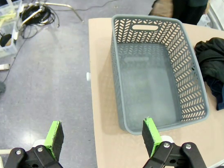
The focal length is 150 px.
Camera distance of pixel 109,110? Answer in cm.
41
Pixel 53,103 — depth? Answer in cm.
123
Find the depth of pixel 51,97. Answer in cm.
125
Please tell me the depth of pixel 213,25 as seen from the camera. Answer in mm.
1933
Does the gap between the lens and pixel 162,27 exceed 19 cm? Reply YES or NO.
YES.
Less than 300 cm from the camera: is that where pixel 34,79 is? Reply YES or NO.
YES.
